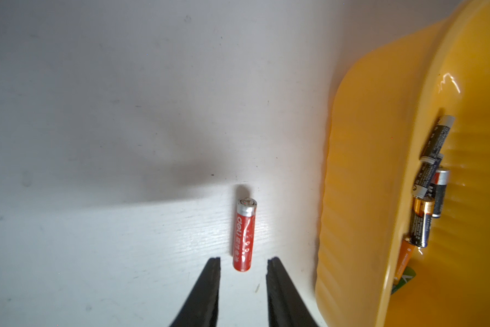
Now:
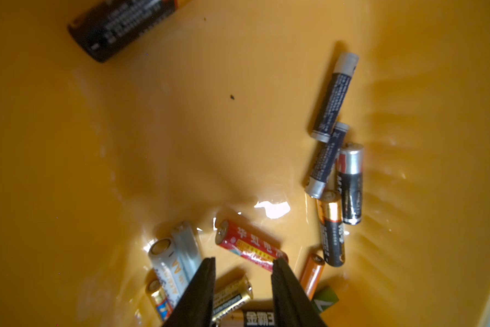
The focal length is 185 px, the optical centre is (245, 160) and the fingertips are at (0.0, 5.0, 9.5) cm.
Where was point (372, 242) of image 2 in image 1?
[446, 231]
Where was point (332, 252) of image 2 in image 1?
[422, 236]
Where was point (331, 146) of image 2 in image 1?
[434, 166]
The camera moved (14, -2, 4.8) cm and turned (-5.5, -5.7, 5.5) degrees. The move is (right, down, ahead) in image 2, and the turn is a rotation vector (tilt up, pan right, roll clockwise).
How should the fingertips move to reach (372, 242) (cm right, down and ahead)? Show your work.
In image 1: (446, 231)
Lens distortion: small
Without the rotation = (446, 231) rotated by (5.5, 5.7, -5.5) degrees = (490, 197)
Parallax in x = 490 - 372 = 118 px
Pixels from centre = 490 - 245 = 245 px
Depth = (focal length * move right - pixels from centre * move ahead) / parallax = (185 * 14 - 245 * 4.8) / 118 = (2590 - 1176) / 118 = 1414 / 118 = 12.0 cm
Right of the camera ~ 8.3 cm
Down from the camera ~ 4.9 cm
From the fingertips = (right, down, depth) - fingertips = (8.3, 4.9, 12.0) - (0.0, 5.0, 9.5) = (8.3, -0.1, 2.5) cm
Would the fingertips close on that exact spot? no
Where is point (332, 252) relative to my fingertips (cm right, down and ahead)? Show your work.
In image 1: (422, 236)
Lens distortion: small
Without the rotation = (422, 236) rotated by (5.5, 5.7, -5.5) degrees = (461, 204)
Parallax in x = 461 - 332 = 129 px
Pixels from centre = 461 - 245 = 216 px
Depth = (focal length * move right - pixels from centre * move ahead) / parallax = (185 * 14 - 216 * 4.8) / 129 = (2590 - 1036.8) / 129 = 1553.2 / 129 = 12.0 cm
Right of the camera ~ 5.7 cm
Down from the camera ~ 5.6 cm
From the fingertips = (right, down, depth) - fingertips = (5.7, 5.6, 12.0) - (0.0, 5.0, 9.5) = (5.7, 0.6, 2.5) cm
Would the fingertips close on that exact spot? no
